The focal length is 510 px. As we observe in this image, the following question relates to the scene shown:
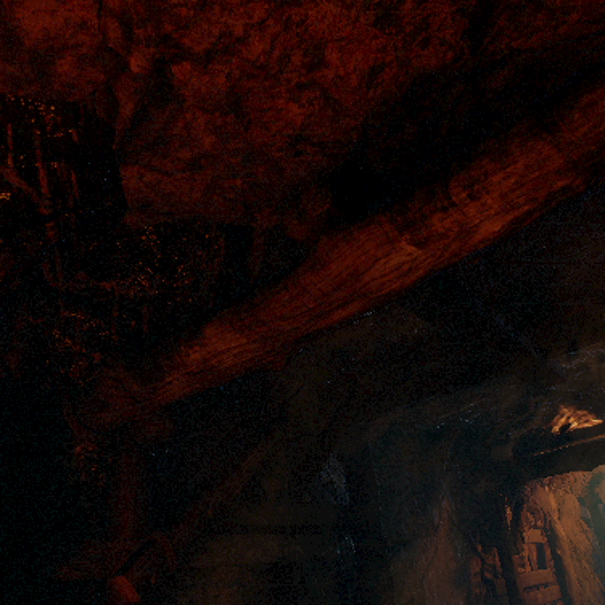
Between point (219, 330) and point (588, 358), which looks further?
point (588, 358)

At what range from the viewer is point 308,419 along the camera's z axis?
193 inches

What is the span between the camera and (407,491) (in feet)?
21.2

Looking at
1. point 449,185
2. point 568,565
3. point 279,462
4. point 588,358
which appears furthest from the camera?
point 568,565

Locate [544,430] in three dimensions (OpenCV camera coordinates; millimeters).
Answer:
(3805, 2012, 7501)

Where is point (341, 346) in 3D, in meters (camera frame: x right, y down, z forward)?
(0.36, 0.42, 4.53)

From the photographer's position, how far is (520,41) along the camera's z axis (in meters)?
2.01

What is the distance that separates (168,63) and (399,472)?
5661 mm

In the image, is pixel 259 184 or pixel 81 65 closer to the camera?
pixel 81 65

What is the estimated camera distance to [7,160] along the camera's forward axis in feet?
7.99

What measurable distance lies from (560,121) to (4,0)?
192 cm

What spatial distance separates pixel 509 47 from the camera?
205 cm

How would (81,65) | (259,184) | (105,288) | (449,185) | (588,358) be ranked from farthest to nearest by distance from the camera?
(588,358)
(105,288)
(259,184)
(81,65)
(449,185)

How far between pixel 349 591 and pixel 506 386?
293 cm

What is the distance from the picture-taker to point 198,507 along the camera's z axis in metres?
3.42

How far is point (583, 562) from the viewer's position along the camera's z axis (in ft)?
30.1

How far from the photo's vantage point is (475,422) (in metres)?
7.18

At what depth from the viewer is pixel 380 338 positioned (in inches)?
176

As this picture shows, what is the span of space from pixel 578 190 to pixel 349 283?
901 mm

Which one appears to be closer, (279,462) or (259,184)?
(259,184)

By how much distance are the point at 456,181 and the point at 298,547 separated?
3658 millimetres

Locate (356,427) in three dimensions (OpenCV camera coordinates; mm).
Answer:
(589, 1355, 5341)

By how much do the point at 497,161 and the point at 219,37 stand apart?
1158 millimetres
